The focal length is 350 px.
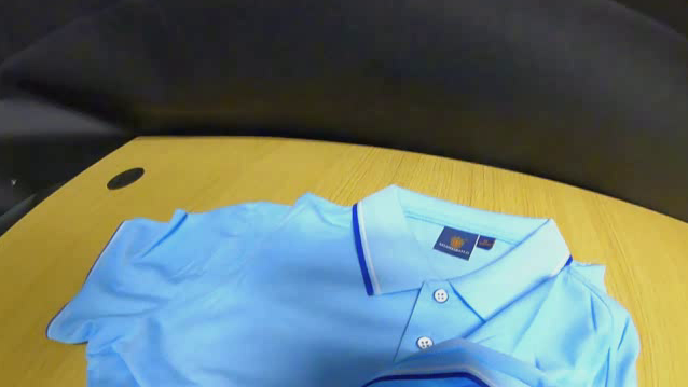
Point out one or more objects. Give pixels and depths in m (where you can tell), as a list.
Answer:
- light blue polo shirt [233,322]: 0.185 m
- wooden table [687,302]

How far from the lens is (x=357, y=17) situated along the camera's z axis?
292mm

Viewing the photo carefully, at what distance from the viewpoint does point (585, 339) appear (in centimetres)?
15.3

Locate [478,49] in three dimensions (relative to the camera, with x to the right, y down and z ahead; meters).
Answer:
(0.119, -0.157, 0.276)

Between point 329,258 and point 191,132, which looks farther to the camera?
point 191,132

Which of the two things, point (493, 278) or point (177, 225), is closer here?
point (493, 278)

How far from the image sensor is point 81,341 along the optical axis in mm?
164

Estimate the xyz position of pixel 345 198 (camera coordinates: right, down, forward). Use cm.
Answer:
(0.1, 0.5, 30.8)

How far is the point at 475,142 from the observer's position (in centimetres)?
35.1

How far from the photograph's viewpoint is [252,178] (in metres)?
0.35

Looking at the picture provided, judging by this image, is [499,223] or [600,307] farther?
[499,223]

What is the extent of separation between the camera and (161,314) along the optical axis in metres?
0.19

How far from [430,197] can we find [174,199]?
0.25 metres

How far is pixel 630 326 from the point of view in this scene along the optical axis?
15.3 cm

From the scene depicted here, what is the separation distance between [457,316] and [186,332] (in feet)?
0.55

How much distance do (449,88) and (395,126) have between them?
81mm

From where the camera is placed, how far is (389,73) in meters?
0.33

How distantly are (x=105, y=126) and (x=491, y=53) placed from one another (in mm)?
532
